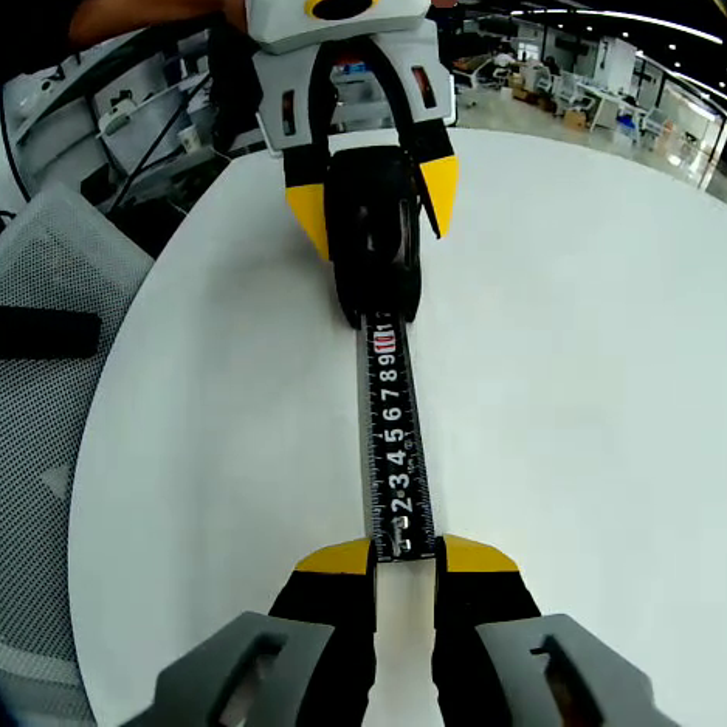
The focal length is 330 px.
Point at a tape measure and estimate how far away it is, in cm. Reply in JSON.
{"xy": [397, 470], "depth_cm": 13.0}
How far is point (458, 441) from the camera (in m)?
0.149
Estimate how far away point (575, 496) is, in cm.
13.3
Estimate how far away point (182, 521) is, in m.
0.125
